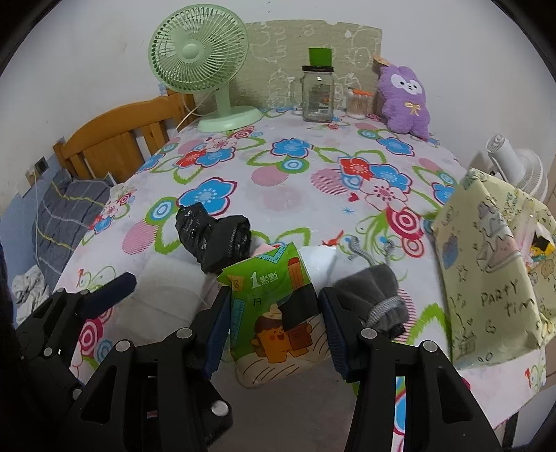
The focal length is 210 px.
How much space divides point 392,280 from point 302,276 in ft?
0.251

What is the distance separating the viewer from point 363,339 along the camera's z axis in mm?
71

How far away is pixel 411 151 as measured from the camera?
1.136ft

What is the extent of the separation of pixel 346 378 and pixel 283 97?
656 mm

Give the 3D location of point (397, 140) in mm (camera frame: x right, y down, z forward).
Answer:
(267, -215, 381)

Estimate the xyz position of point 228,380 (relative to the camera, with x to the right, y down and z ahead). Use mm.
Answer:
(-36, 107, 132)

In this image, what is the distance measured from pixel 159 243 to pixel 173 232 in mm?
23

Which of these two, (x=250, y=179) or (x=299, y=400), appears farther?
(x=250, y=179)

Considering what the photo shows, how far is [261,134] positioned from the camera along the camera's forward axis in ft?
1.349

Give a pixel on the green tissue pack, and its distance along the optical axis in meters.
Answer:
(275, 306), 0.112 meters

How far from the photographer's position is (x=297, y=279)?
118 millimetres

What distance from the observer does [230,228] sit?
170mm

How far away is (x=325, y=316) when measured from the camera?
0.100 meters

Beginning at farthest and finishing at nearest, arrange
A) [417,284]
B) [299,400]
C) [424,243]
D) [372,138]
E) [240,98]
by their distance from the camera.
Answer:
1. [240,98]
2. [372,138]
3. [424,243]
4. [417,284]
5. [299,400]

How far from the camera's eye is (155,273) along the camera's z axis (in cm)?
17.5

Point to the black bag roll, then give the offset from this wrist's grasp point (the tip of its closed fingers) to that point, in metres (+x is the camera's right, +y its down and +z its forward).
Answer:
(215,240), offset (-0.051, -0.035, 0.044)

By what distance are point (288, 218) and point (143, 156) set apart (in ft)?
2.616

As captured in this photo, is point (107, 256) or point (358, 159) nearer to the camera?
point (107, 256)

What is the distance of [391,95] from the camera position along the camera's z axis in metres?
0.382
